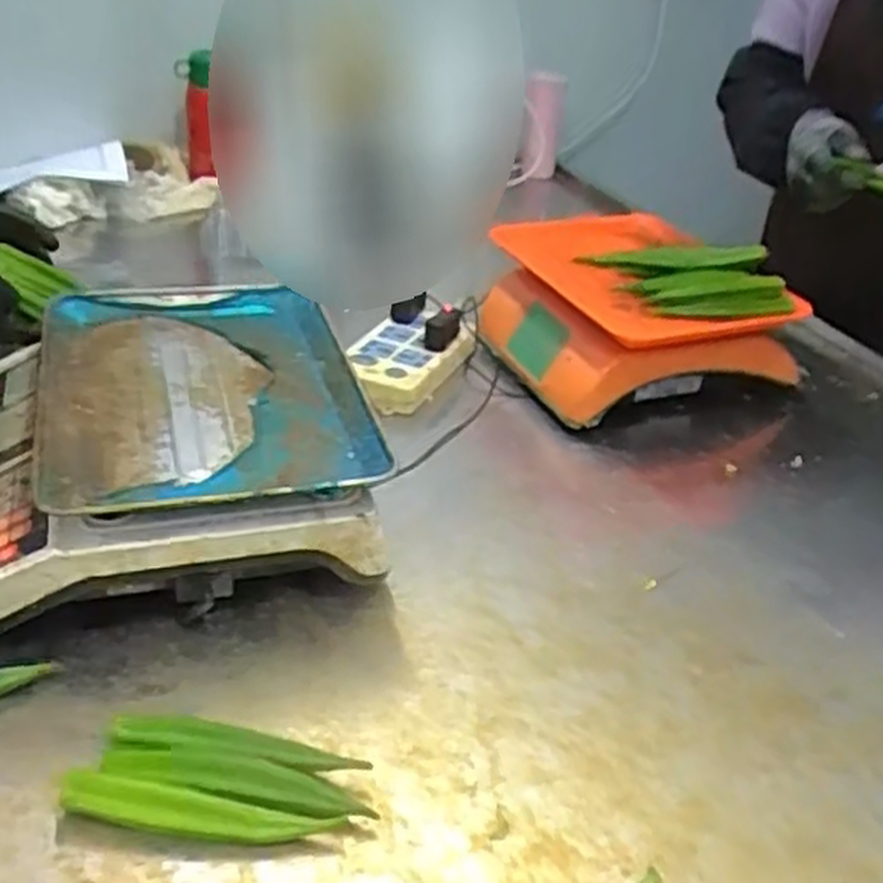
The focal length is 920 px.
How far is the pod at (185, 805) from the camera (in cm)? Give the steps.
Edge pixels: (63, 780), (333, 830)
True size ≈ 15.3 cm
Apparent size = sqrt((333 - 63)^2 + (830 - 780)^2) = 275 px
Depth = focal length * true size / apparent size = 920 * 15.3 / 275 = 51.2 cm
